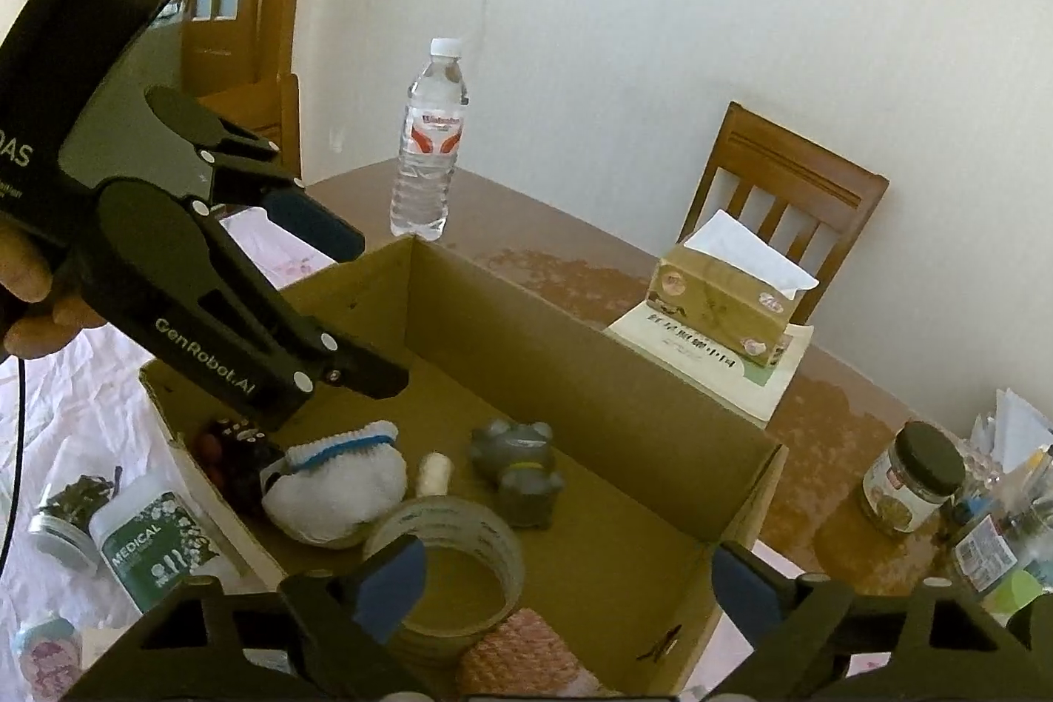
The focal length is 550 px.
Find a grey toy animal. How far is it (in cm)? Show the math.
Position in the image: (513, 458)
Edge pixels: (506, 420), (530, 527)
Apparent span = sqrt((530 - 506)^2 + (527 - 420)^2) = 110 px
Real span: about 6.7 cm
Distance from the camera = focal length * real span / apparent span = 550 * 6.7 / 110 = 33.5 cm
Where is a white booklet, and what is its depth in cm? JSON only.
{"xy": [747, 387], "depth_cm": 46.1}
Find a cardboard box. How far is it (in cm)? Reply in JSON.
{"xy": [718, 300], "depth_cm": 47.1}
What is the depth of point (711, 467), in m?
0.318
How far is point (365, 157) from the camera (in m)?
1.662
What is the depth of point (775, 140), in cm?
100.1
